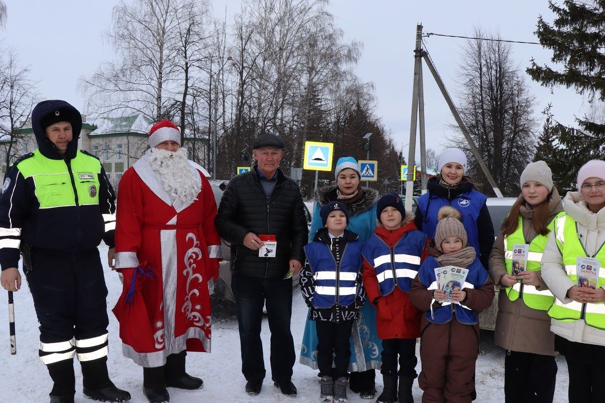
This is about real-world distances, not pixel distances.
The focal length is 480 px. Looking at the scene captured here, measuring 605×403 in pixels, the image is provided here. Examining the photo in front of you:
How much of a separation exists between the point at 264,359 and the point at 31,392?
1.93 m

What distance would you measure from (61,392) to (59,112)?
6.44 feet

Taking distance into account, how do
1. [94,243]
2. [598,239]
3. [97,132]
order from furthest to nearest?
1. [97,132]
2. [94,243]
3. [598,239]

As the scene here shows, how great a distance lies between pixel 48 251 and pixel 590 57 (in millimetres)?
10886

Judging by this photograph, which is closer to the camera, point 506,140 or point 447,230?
point 447,230

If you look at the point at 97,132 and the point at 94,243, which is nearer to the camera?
the point at 94,243

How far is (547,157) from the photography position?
1162cm

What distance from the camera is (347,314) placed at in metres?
3.67

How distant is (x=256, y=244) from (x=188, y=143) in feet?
83.5

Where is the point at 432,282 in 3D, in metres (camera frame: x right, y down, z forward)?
(0.90, 0.56, 3.32)

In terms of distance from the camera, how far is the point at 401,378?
11.8 feet

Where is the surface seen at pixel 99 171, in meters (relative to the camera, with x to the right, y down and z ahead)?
(-1.53, -0.22, 3.65)

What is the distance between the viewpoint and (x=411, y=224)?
3682mm

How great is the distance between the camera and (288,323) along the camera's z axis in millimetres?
3953

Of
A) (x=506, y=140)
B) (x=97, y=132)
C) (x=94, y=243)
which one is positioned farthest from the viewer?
(x=506, y=140)

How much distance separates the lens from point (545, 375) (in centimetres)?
319

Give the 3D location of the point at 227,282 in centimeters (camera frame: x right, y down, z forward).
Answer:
(-83, 90, 538)

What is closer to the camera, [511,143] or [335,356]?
[335,356]

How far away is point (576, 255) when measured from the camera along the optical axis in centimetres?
300

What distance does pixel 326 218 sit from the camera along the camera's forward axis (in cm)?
379

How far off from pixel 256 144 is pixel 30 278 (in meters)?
1.90

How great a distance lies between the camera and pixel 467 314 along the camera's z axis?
3271 millimetres

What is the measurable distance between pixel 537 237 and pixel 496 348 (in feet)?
7.53
